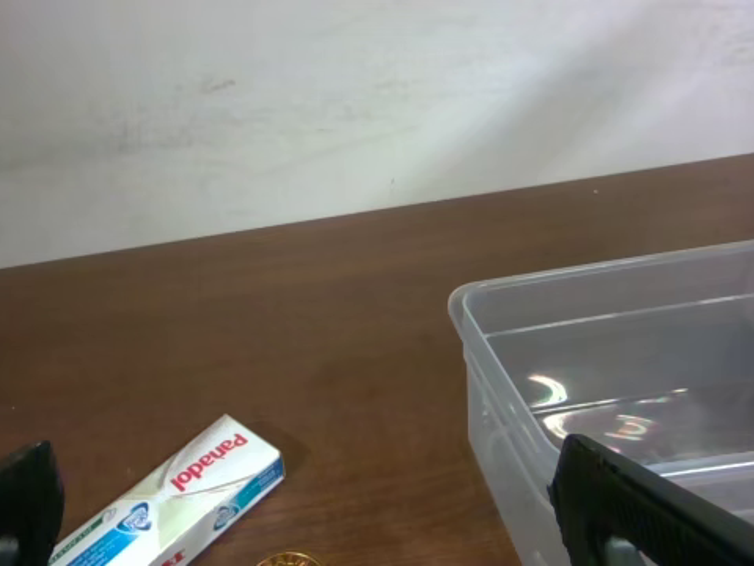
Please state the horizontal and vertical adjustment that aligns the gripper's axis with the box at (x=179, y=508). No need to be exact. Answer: To point right at the box at (x=179, y=508), I need to shift 7 centimeters to the left and 14 centimeters down.
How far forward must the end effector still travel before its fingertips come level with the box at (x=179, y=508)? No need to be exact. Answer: Looking down the gripper's axis, the fingertips are behind the box at (x=179, y=508) by 11 centimeters.
